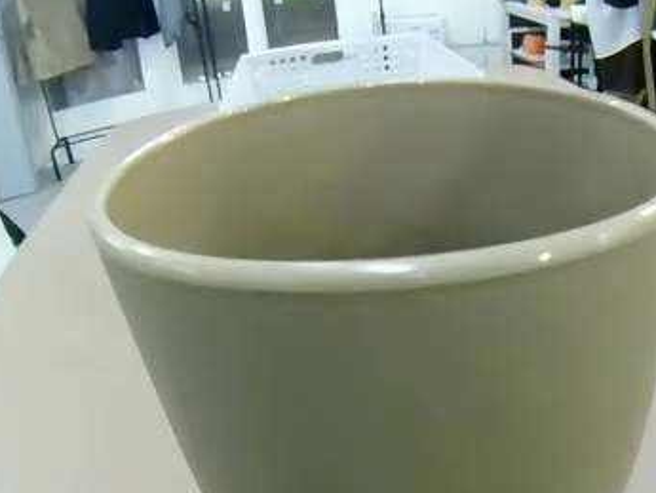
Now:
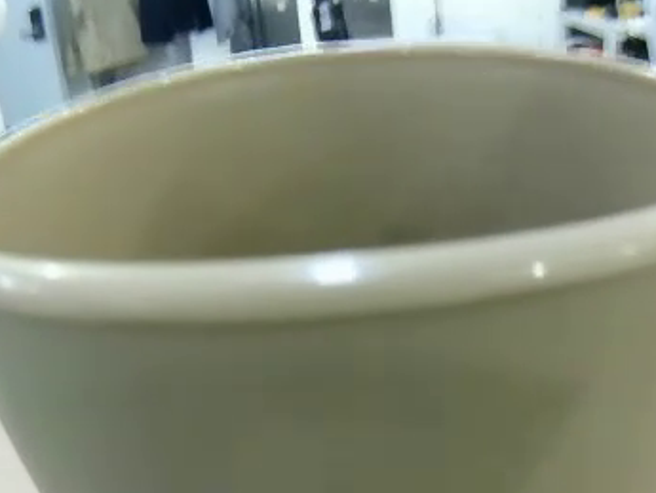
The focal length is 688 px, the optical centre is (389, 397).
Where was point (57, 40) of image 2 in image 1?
[7, 50]
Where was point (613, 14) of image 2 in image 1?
[555, 1]
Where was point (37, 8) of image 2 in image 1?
out of view
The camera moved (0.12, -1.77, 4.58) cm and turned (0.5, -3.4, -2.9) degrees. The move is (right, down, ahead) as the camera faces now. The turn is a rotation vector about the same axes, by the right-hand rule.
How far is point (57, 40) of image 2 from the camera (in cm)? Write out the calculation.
In image 1: (7, 50)
Lens distortion: too large to triangulate
Depth by eye: about 294.3 cm
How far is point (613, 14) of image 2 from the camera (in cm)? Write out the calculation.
In image 1: (555, 1)
Lens distortion: too large to triangulate
Depth by eye: about 259.5 cm
